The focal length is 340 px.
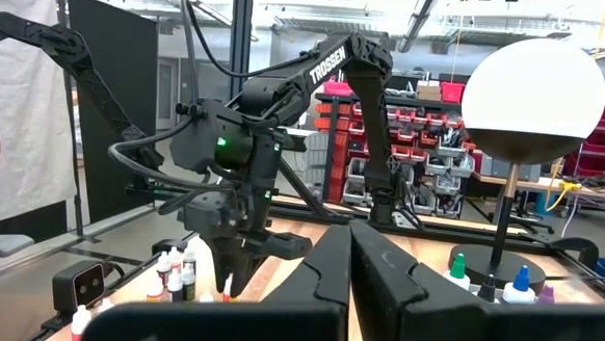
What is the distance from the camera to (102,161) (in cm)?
262.7

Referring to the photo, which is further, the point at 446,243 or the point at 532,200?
the point at 532,200

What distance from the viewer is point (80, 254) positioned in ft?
7.30

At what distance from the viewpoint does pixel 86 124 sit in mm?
2457

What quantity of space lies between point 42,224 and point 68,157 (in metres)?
0.46

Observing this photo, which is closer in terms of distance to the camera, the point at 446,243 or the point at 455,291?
the point at 455,291

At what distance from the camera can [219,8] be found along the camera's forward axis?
4738 mm

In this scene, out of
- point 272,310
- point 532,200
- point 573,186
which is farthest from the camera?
point 532,200

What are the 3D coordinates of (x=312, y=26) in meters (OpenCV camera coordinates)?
(0.148, -2.060, 4.837)

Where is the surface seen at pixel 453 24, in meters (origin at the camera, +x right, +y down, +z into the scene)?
(1.994, -1.920, 4.353)

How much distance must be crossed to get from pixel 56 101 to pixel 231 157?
2.44 m

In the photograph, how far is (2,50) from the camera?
1905mm

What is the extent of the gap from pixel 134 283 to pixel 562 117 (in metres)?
0.65

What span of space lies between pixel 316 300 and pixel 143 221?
10.282ft

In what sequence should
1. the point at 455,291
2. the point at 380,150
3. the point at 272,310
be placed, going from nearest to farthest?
1. the point at 272,310
2. the point at 455,291
3. the point at 380,150

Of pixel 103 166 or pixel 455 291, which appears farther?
pixel 103 166

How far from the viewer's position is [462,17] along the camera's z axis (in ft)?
14.00

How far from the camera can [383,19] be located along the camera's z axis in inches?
179.22

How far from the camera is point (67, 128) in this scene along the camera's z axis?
2317 mm

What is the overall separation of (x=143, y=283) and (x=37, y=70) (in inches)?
89.05

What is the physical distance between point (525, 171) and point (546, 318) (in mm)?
2503

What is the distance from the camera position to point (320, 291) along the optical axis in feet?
0.20

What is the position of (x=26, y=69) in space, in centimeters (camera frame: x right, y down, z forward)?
(-161.5, -59.3, 203.2)
